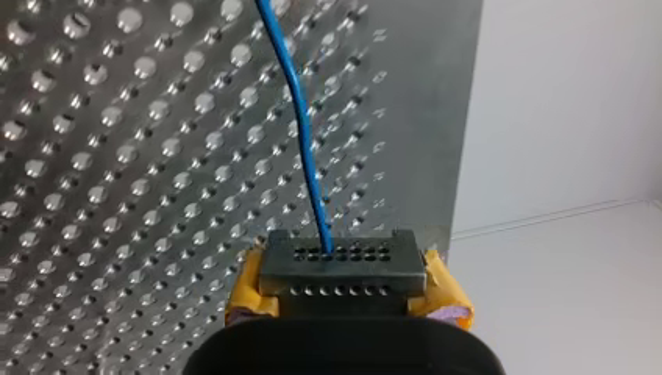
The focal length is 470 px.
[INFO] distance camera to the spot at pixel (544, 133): 1.16 m.
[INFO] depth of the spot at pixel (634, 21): 1.02 m.
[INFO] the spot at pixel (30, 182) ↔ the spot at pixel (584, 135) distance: 1.26 m.
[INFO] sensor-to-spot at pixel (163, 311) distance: 0.29 m.
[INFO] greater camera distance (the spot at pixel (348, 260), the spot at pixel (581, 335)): The spot at pixel (581, 335).
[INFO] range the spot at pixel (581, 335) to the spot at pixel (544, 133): 0.48 m.
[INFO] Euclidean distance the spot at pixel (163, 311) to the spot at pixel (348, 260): 0.20 m.
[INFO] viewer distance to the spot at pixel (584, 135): 1.19 m.
